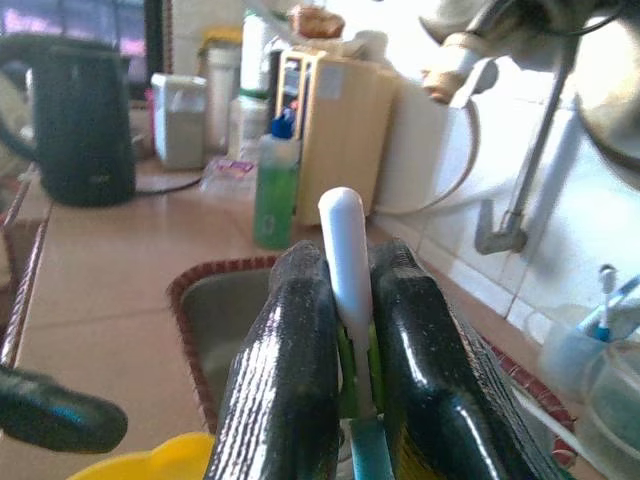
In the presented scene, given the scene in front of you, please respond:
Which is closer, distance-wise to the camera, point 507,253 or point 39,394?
point 39,394

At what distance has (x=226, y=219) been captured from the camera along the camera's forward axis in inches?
27.79

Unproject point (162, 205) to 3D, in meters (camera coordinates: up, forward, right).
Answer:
(0.051, 0.729, -0.282)

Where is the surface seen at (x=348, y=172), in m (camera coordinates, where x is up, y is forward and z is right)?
(0.103, 0.683, 0.050)

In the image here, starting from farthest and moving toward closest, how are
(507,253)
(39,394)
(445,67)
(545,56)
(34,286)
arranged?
(507,253)
(34,286)
(545,56)
(445,67)
(39,394)

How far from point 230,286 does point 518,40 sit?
0.447 m

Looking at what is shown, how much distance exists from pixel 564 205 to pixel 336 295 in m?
0.478

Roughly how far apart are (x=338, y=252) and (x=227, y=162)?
0.801 meters

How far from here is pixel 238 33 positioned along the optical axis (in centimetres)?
104.1

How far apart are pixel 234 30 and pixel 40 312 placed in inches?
33.81

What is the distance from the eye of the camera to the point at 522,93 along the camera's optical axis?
0.498 m

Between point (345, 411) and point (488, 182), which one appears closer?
point (345, 411)

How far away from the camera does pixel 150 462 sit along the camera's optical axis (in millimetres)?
235

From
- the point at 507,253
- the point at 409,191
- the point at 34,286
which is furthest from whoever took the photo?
the point at 409,191

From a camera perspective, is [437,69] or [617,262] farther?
[617,262]

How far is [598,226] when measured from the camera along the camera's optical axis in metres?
0.431

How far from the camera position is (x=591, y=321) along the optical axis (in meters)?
0.381

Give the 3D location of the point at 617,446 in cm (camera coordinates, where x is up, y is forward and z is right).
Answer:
(-16.9, 32.1, 23.7)

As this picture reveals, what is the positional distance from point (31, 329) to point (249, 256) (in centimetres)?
27.6

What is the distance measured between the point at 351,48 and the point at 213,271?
46.8 centimetres

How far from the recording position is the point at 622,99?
347 millimetres

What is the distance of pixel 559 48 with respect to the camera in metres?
0.394

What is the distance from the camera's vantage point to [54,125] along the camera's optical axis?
2.051ft
